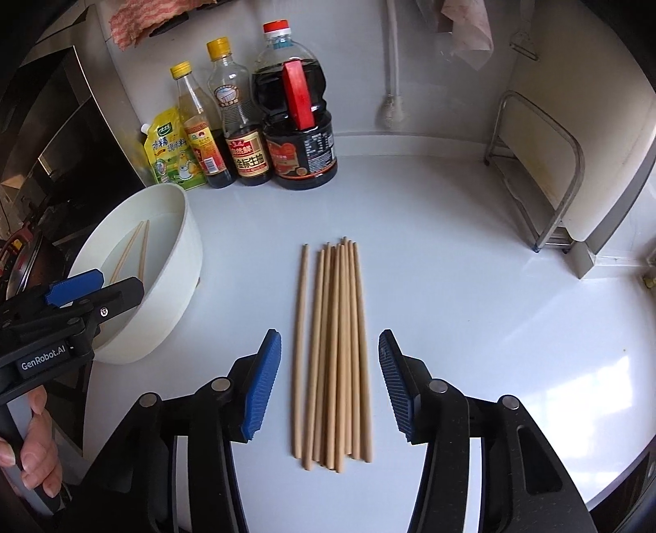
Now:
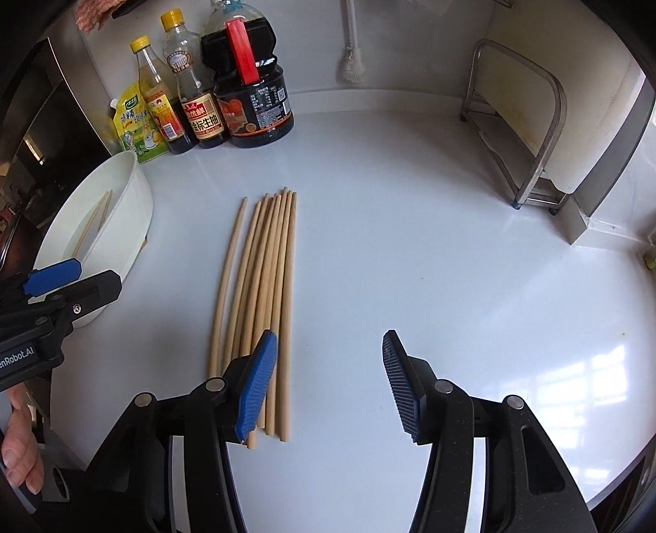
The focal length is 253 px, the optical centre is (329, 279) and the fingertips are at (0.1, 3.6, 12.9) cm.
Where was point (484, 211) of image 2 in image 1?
[508, 253]
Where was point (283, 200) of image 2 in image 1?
[346, 250]
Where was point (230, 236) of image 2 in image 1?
[298, 283]
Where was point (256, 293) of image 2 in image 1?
[336, 339]
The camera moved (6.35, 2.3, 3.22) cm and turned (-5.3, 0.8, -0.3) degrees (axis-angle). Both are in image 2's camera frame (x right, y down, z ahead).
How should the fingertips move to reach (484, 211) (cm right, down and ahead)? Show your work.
Match in image 1: (508, 253)
Lens distortion: too large to triangulate
Estimated depth ≈ 23.3 cm
Right of the camera ≈ 17.0 cm
Down from the camera ≈ -7.5 cm
From the fingertips = (right, down, depth) - fingertips = (17.0, -7.5, 23.3) - (0.1, 3.6, 12.9) = (16.9, -11.1, 10.4) cm
Would the fingertips close on that exact spot? no
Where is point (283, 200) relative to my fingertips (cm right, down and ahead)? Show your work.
Match in image 1: (346, 250)
Lens distortion: small
Without the rotation = (346, 250) rotated by (5.3, -0.8, 0.3) degrees = (343, 226)
Disparity in x = 343 - 283 = 60 px
Pixels from centre = 343 - 329 = 14 px
Depth = (focal length × move right - pixels from centre × move ahead) / disparity = (253 × 6.35 - 14 × 3.22) / 60 = (1606.55 - 45.08) / 60 = 1561.47 / 60 = 26.0 cm
Right of the camera ≈ -4.9 cm
Down from the camera ≈ -8.5 cm
From the fingertips = (right, down, depth) - fingertips = (-4.9, -8.5, 26.0) - (0.1, 3.6, 12.9) = (-5.0, -12.1, 13.1) cm
Would the fingertips close on that exact spot? no
